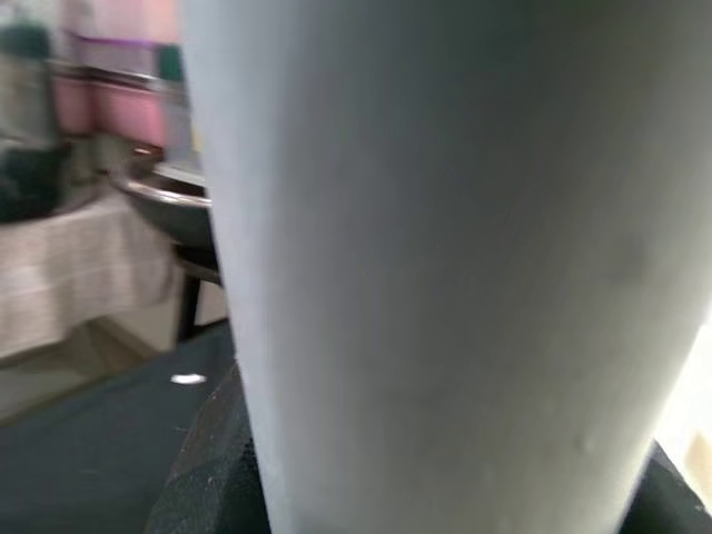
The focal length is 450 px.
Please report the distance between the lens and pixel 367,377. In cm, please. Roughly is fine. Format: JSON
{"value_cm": 5}
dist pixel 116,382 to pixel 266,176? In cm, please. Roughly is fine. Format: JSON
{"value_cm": 39}
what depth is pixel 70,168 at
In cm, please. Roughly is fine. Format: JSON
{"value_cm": 83}
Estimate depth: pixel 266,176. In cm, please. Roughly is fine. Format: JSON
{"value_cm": 5}
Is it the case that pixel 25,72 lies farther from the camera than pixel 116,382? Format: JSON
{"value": true}
